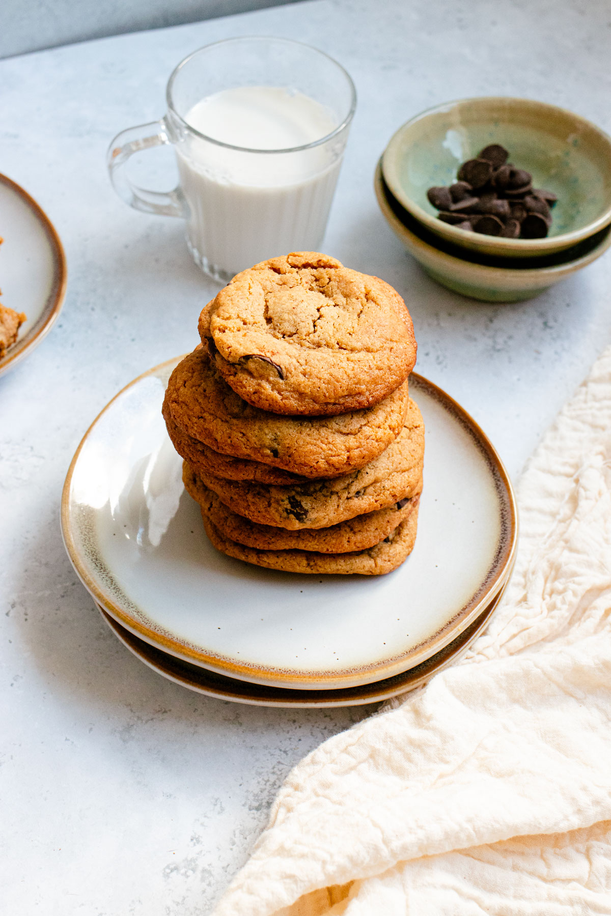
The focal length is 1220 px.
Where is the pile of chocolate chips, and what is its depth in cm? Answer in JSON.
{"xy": [495, 199], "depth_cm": 60.3}
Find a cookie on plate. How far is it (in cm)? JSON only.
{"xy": [278, 430], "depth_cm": 42.0}
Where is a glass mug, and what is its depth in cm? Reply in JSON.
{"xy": [256, 169], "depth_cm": 55.9}
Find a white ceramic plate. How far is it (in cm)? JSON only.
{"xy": [278, 605], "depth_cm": 45.3}
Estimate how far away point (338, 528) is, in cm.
45.3
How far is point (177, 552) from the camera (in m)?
0.468
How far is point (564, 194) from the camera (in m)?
0.636
